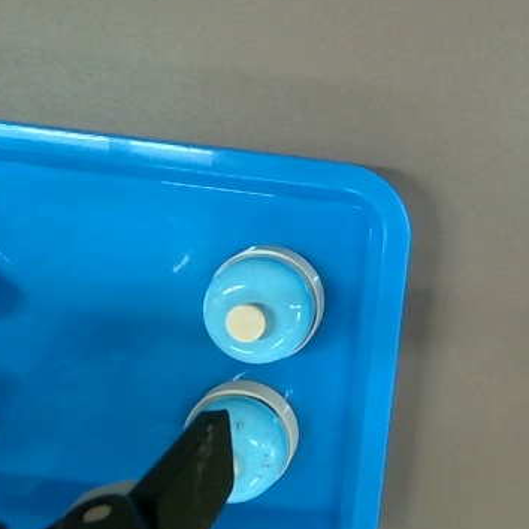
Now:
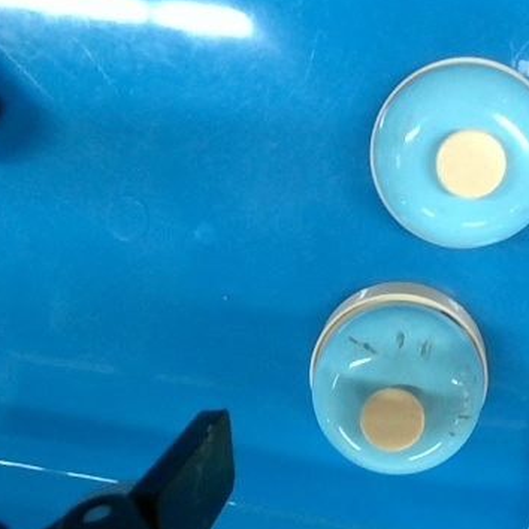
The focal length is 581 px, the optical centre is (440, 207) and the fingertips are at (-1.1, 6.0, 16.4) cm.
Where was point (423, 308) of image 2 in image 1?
[246, 398]
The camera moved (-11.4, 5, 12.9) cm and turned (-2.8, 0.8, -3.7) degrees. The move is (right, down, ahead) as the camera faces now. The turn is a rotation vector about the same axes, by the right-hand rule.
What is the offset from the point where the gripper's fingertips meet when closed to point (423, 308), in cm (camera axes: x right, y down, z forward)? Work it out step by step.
Same point in image 1: (246, 398)
Lens distortion: small
Without the rotation = (246, 398) rotated by (2.8, -0.8, 3.7) degrees = (229, 355)
Shift in x = 229 − 423 = -194 px
Pixels from centre = 229 − 440 = -211 px
Depth = (focal length × move right − pixels from centre × move ahead) / shift = (581 × (-11.4) − (-211) × 12.9) / (-194) = (-6623.4 − (-2721.9)) / (-194) = -3901.5 / (-194) = 20.1 cm
Right of the camera = (x − centre x) × depth / focal length = (423 − 440) × 20.1 / 581 = -0.6 cm
Down from the camera = (y − centre y) × depth / focal length = (308 − 207) × 20.1 / 581 = 3.5 cm
From the fingertips = (right, down, depth) − fingertips = (-0.6, 3.5, 20.1) − (-1.1, 6.0, 16.4) = (0.5, -2.5, 3.7) cm
Is that point where the fingertips would close? no
